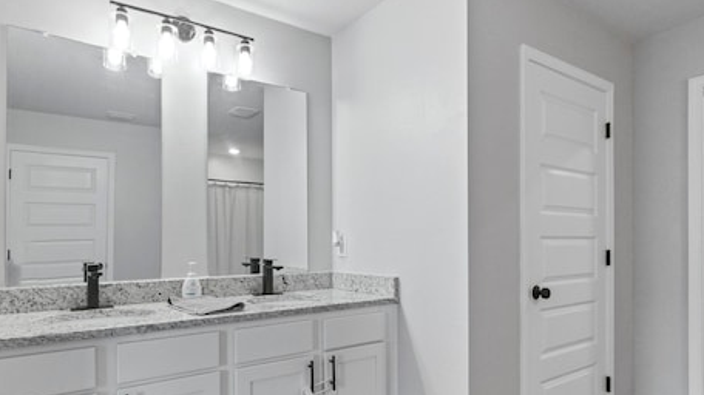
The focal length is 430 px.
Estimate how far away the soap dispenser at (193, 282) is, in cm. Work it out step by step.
Edges: (190, 261), (192, 298)
Real span: about 17.6 cm
Span in pixels = sqrt((192 - 190)^2 + (298 - 261)^2) = 37 px
Depth = focal length * real span / span in pixels = 430 * 17.6 / 37 = 204.5 cm
